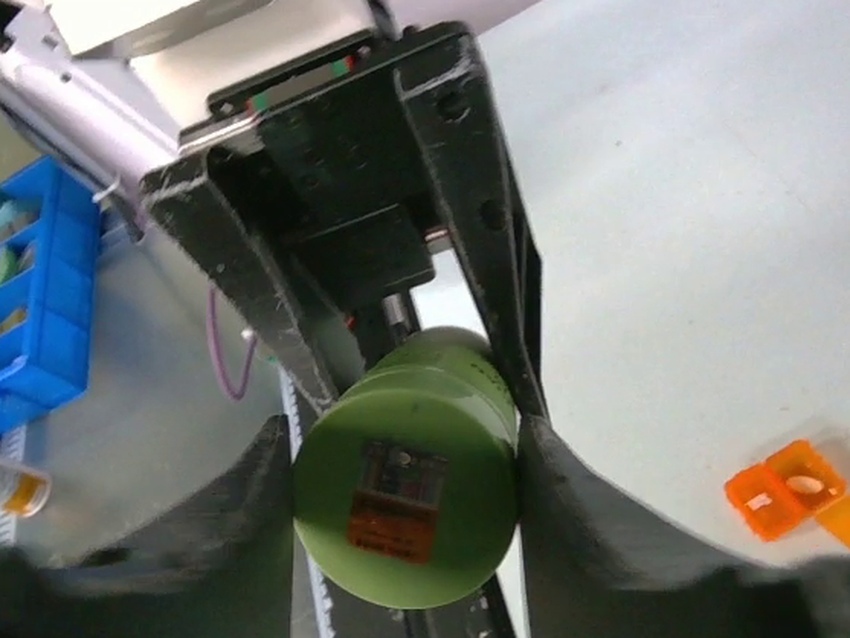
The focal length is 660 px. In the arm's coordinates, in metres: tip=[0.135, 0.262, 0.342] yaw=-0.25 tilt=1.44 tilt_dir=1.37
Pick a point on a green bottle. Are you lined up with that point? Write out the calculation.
Green bottle: at (402, 470)
Where the gripper would land if it went straight down: (622, 629)
Gap right in the picture ≈ 0.002 m
Gap up in the picture ≈ -0.015 m, ignoring height (the point only appears above the landing spot because of the viewpoint)
Picture right, in the arm's axes = (cos(yaw), sin(yaw)) = (cos(-0.25), sin(-0.25)) = (0.969, -0.247)
Picture up, in the arm's axes = (-sin(yaw), cos(yaw)) = (0.247, 0.969)
Move = gap right × picture right + gap up × picture up = 0.002 × (0.969, -0.247) + (-0.015) × (0.247, 0.969) = (-0.002, -0.015) m
Target = tip + move = (0.135, 0.262) + (-0.002, -0.015) = (0.133, 0.247) m
Distance to move = √((-0.002)² + (-0.015)²) = 0.015 m
Lined up (within 0.02 m)? 0.015 < 0.02, so yes
